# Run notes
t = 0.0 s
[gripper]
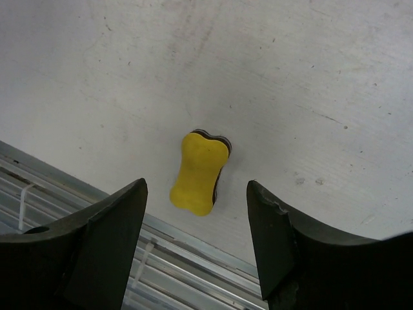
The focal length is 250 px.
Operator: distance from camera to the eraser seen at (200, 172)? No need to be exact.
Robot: 0.21m
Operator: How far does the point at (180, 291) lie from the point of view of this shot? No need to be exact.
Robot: 0.29m
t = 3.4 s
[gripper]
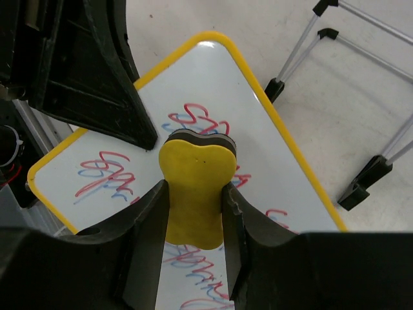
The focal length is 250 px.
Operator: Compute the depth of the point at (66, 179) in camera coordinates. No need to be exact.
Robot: 0.21m
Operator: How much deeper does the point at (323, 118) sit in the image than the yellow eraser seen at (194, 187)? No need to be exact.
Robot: 0.18m
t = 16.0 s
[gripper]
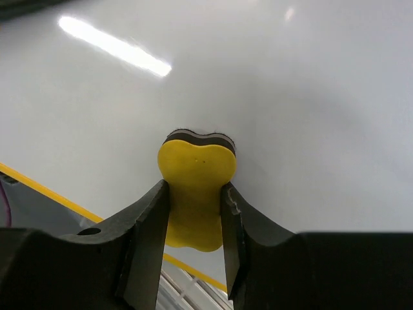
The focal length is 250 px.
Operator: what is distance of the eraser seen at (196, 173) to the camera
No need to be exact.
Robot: 0.13m
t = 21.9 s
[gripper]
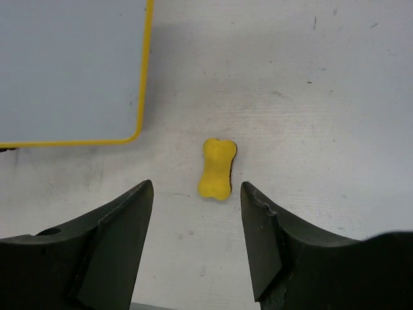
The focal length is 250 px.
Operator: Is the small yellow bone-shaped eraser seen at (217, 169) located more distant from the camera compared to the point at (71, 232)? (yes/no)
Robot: yes
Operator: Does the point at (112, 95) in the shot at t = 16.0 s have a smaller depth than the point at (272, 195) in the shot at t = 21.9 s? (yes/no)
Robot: yes
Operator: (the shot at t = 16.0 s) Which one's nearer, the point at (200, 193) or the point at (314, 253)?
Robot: the point at (314, 253)
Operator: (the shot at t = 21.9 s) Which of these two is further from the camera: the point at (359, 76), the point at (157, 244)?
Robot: the point at (157, 244)
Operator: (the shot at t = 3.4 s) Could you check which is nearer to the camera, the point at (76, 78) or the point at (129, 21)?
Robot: the point at (76, 78)
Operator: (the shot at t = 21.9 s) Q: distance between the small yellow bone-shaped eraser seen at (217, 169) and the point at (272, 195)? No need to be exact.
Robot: 0.08m
